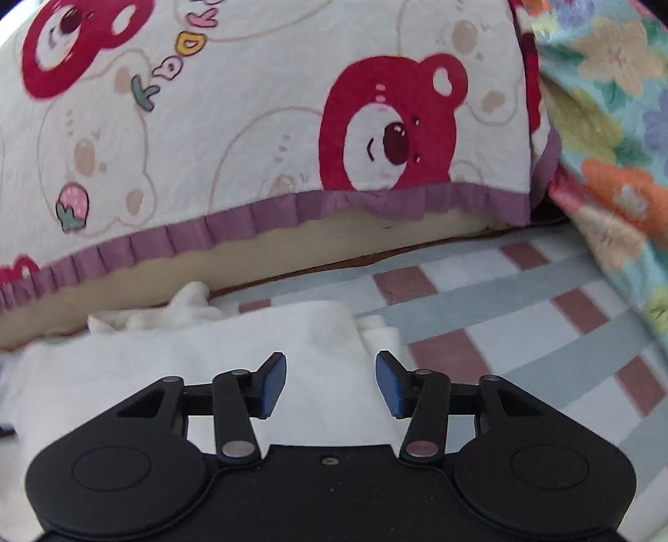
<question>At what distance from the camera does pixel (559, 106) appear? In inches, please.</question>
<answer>roughly 12.3 in</answer>
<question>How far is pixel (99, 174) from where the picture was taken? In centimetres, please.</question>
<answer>roughly 29.5 cm</answer>
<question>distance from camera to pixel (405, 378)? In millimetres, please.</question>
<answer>roughly 101 mm</answer>
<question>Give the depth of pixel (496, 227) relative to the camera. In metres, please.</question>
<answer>roughly 0.450 m</answer>
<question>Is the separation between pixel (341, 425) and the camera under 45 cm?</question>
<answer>yes</answer>
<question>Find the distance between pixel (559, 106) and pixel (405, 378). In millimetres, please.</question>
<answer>roughly 500 mm</answer>
